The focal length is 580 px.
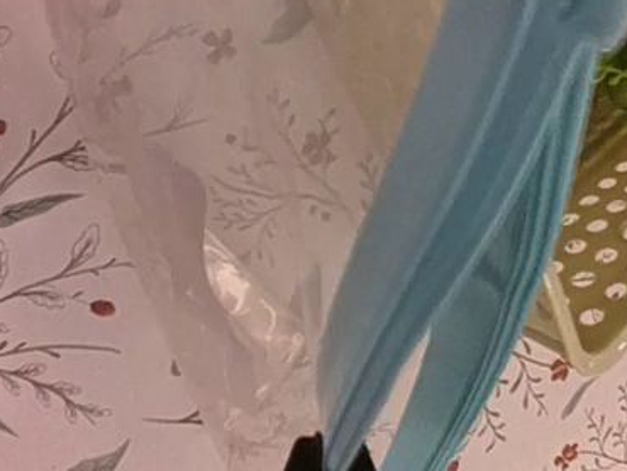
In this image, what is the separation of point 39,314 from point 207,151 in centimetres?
7.9

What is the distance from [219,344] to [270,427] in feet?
0.136

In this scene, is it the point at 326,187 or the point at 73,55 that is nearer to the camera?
the point at 73,55

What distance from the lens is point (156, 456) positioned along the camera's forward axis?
0.656 feet

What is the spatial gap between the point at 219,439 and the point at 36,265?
9.3cm

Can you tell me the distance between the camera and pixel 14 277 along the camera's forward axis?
17.1 cm

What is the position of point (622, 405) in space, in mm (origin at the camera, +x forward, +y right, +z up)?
(307, 185, -108)

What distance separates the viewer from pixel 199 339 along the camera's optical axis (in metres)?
0.199

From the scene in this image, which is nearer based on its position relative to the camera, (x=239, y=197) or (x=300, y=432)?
(x=239, y=197)

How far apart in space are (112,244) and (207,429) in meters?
0.077

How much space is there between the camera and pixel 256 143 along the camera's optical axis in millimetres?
194

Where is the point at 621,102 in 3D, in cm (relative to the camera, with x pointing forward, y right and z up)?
(23.2, 14.0, 5.7)

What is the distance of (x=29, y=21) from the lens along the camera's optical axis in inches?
6.23

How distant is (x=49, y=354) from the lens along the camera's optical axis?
7.06 inches

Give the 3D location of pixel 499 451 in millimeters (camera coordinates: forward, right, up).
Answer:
(268, 92, -110)

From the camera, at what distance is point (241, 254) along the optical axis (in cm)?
19.9

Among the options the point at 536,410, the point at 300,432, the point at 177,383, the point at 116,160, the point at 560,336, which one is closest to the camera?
the point at 560,336

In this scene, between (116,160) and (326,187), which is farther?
(326,187)

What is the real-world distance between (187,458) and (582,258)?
0.167 m

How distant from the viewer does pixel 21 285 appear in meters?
0.172

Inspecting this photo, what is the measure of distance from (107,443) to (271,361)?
68mm

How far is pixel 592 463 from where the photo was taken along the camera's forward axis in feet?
1.004

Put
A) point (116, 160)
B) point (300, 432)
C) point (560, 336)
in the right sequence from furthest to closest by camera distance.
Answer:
point (300, 432) > point (116, 160) > point (560, 336)
